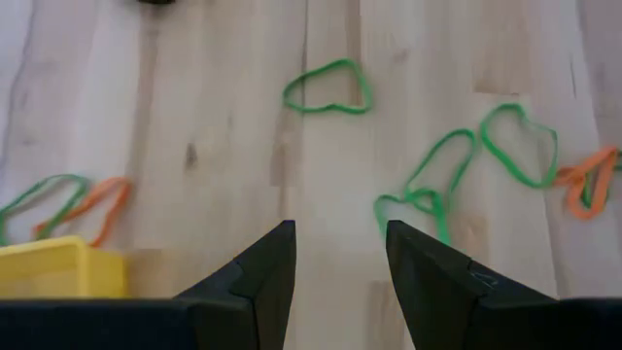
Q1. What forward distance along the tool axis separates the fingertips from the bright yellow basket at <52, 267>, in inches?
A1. ~2.9 inches

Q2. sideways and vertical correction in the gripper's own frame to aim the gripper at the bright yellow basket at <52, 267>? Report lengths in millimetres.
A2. Left: 179 millimetres, down: 68 millimetres

